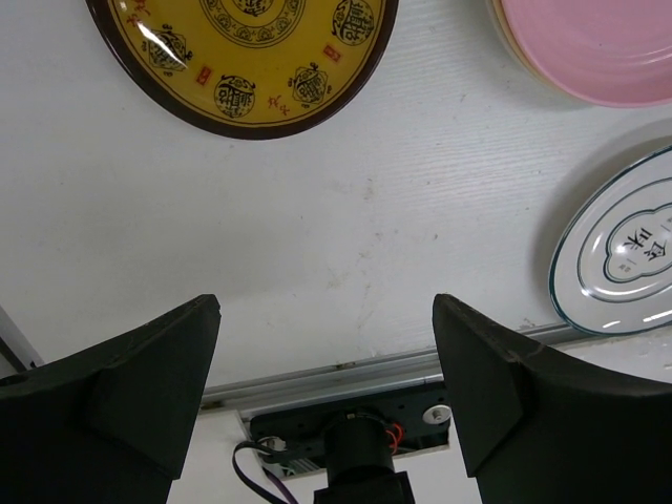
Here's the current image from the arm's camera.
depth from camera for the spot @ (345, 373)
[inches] 15 inches
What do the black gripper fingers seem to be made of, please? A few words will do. Black plastic or rubber
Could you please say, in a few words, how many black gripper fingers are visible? Two gripper fingers
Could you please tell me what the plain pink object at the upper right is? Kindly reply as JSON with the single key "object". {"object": "plate"}
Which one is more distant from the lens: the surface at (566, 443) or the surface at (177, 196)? the surface at (177, 196)
